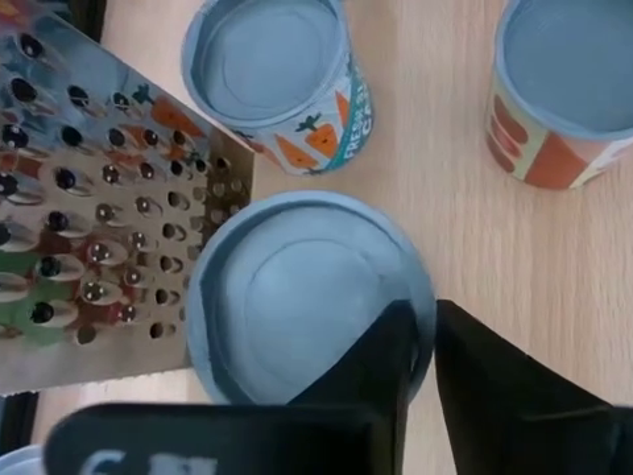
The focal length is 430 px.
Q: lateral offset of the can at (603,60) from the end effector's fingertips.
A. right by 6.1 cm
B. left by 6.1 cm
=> A
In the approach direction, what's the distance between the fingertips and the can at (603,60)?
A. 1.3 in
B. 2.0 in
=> B
